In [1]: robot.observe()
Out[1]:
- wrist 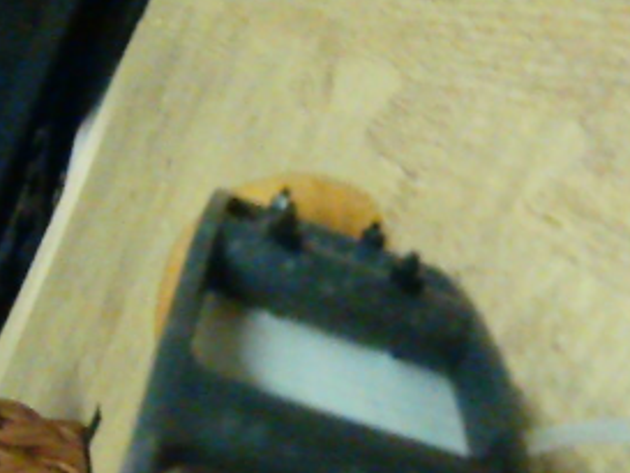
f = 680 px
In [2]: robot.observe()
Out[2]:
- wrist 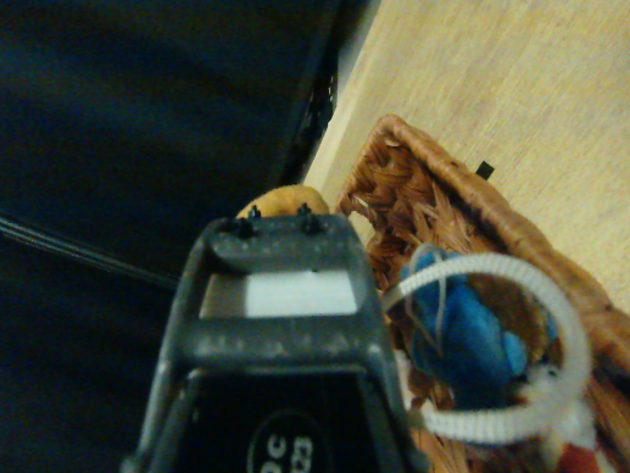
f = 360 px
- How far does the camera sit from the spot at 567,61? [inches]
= 8.4
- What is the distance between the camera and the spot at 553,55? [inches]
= 8.7
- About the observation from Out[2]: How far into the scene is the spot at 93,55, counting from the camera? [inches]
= 16.4
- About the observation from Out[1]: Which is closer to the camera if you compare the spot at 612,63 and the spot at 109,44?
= spot at 612,63
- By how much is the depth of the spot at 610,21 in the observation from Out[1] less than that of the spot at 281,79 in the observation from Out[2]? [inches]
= 13.8
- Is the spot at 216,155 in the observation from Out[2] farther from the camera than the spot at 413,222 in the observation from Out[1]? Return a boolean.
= True
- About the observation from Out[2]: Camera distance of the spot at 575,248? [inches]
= 7.4
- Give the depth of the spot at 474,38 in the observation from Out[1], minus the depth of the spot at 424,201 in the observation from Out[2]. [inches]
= -3.4
